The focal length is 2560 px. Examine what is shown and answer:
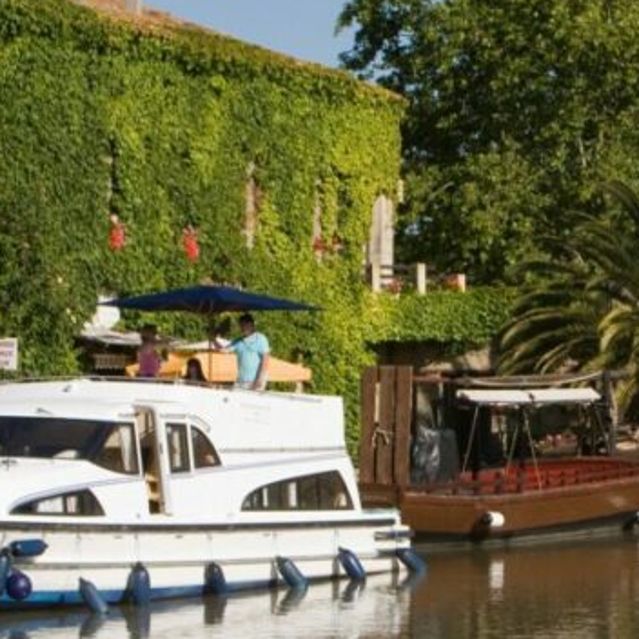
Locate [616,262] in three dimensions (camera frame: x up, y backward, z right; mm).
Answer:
(1020, -45589, 5291)

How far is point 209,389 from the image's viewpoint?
2678 cm

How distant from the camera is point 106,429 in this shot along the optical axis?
2522 cm

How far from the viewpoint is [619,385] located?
145 ft

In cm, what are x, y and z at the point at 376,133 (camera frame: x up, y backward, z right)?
(346, -4765, 106)

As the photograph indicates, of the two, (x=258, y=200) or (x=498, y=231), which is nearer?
(x=258, y=200)

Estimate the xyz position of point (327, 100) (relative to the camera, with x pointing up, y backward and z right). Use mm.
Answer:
(3878, -45487, 145)

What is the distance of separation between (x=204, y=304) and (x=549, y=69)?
28573 mm

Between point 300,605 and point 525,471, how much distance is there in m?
11.9

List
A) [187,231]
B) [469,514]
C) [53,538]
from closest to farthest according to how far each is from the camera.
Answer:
[53,538] < [469,514] < [187,231]

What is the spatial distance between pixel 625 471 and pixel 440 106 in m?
24.8

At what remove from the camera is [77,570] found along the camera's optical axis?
959 inches

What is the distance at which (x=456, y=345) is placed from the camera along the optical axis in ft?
162

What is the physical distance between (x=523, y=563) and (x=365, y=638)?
909cm

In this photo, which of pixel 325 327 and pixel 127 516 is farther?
pixel 325 327

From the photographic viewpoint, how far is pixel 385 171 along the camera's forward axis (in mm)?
48076

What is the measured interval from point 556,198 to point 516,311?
1110 cm

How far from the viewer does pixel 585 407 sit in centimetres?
4224

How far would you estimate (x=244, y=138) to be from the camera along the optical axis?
4267cm

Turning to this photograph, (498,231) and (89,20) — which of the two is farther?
(498,231)

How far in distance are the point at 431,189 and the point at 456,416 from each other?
14933 mm

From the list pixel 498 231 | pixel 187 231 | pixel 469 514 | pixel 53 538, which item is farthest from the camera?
pixel 498 231

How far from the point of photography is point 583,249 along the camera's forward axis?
151 ft
